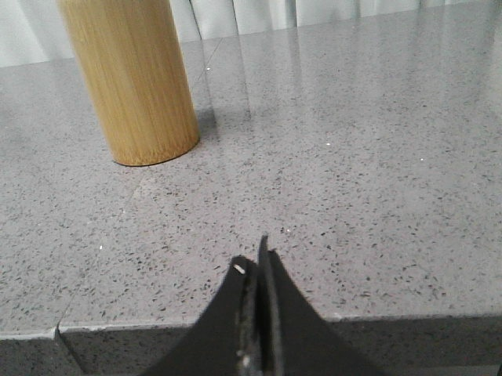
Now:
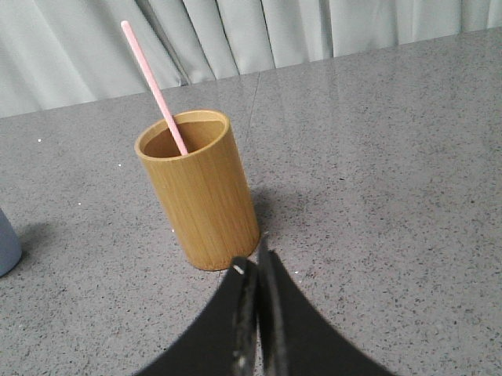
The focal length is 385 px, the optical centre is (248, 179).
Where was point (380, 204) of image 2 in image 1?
[330, 112]
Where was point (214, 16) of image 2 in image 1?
out of view
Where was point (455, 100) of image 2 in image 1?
[411, 46]
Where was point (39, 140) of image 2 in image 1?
out of view
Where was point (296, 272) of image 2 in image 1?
[234, 162]
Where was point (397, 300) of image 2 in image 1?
[339, 176]
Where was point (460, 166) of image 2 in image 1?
[414, 84]
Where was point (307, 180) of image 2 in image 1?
[257, 101]
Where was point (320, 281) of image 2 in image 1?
[258, 167]
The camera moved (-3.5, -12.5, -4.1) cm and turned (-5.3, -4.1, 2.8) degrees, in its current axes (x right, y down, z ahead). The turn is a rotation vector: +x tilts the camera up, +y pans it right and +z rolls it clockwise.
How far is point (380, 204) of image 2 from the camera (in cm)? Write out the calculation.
Same point in image 1: (330, 112)
Lens distortion: small
With the camera's turn undone = (330, 112) rotated by (5.3, 4.1, -2.8) degrees = (357, 68)
Disparity in y = 68 - 204 = -136 px
Pixels from centre = 68 - 179 = -111 px
Depth = (focal length × move down - pixels from centre × move ahead) / disparity = (385 × (-12.5) - (-111) × (-4.1)) / (-136) = (-4812.5 - 455.1) / (-136) = -5267.6 / (-136) = 38.7 cm
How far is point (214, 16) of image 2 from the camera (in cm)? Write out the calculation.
Same point in image 1: out of view, so can't triangulate
Depth by eye ≈ 69.0 cm
